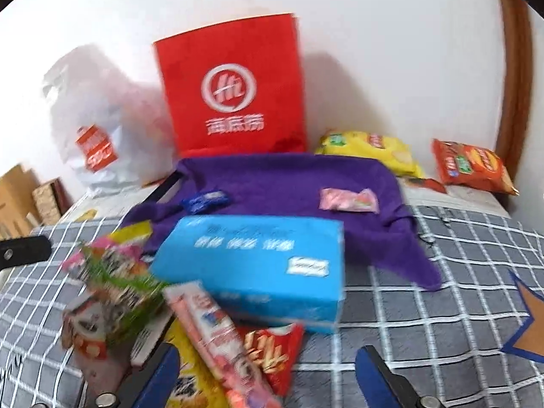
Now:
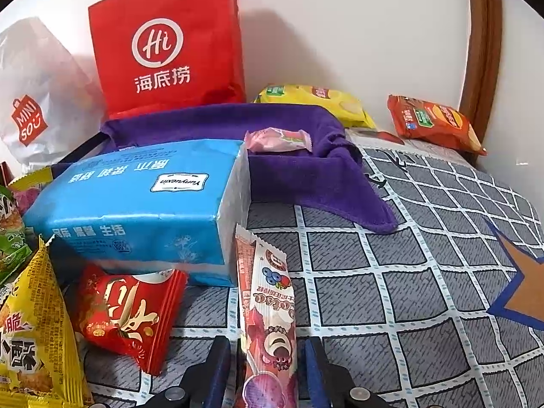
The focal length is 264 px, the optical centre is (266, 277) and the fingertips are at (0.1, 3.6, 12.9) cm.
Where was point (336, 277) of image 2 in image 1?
[400, 327]
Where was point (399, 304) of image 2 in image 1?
[440, 345]
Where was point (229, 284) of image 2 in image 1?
[332, 332]
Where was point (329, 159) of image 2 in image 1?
[397, 234]
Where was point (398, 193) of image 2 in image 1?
[443, 253]
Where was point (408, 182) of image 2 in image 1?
[450, 240]
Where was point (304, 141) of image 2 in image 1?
[371, 204]
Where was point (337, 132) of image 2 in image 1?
[399, 202]
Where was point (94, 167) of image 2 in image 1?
[218, 233]
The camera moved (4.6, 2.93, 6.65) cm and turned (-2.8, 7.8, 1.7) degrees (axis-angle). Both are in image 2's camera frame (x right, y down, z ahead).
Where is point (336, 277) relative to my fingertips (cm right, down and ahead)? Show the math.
Match in image 1: (400, 327)
Lens distortion: too large to triangulate
Estimated depth ≈ 15.2 cm
Right of the camera = (x − centre x) × depth ÷ focal length = (336 − 266) × 15.2 ÷ 264 = 4.0 cm
Down from the camera = (y − centre y) × depth ÷ focal length = (277 − 277) × 15.2 ÷ 264 = 0.0 cm
From the fingertips = (right, down, depth) − fingertips = (4.0, 0.0, 15.2) − (0.1, 3.6, 12.9) = (3.9, -3.6, 2.3) cm
Between the fingers? no
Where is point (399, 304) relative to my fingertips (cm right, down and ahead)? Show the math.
Match in image 1: (440, 345)
Lens distortion: too large to triangulate
Estimated depth ≈ 13.7 cm
Right of the camera ≈ 7.6 cm
Down from the camera ≈ 1.5 cm
From the fingertips = (right, down, depth) − fingertips = (7.6, 1.5, 13.7) − (0.1, 3.6, 12.9) = (7.5, -2.1, 0.8) cm
Between the fingers? no
